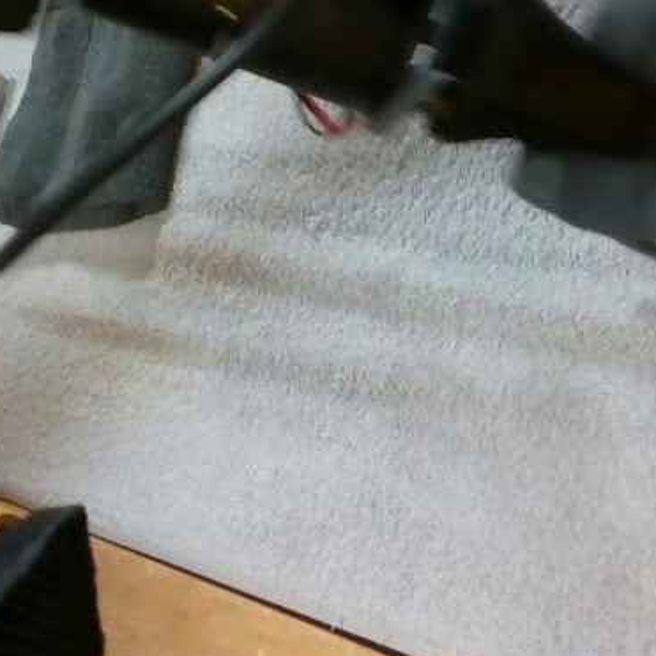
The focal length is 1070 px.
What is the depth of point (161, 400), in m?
0.583
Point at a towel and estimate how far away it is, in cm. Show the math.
Location: (404, 405)
Endpoints: (350, 630), (517, 196)
Size in pixels = √((517 − 350)² + (630 − 196)²) = 465 px
Physical size ≈ 20.0 cm
Distance = focal length × physical size / size in pixels = 1070 × 20.0 / 465 = 46.0 cm
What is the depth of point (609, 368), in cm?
41.2
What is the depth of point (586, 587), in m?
0.396
